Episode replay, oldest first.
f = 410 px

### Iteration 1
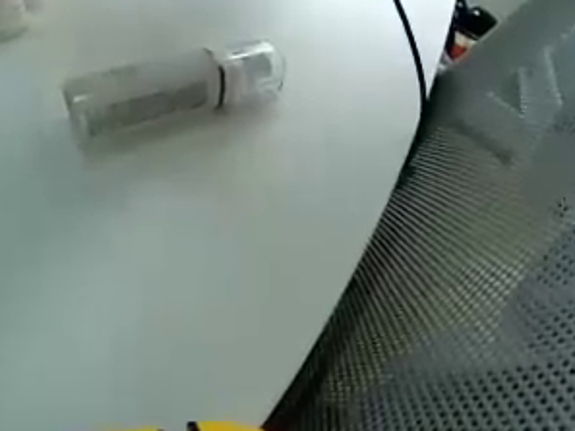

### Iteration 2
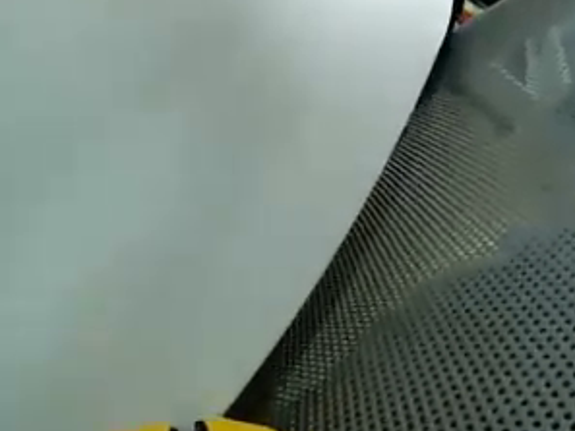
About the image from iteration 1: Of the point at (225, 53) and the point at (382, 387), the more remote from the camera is the point at (225, 53).
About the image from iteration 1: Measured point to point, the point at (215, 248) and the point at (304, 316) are 4.9 centimeters apart.
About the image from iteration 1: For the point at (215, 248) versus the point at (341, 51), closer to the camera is the point at (215, 248).
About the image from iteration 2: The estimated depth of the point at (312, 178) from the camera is 17.6 centimeters.
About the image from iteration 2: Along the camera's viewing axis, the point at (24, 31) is 17.8 centimeters out.
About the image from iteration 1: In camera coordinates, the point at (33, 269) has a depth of 15.1 centimeters.
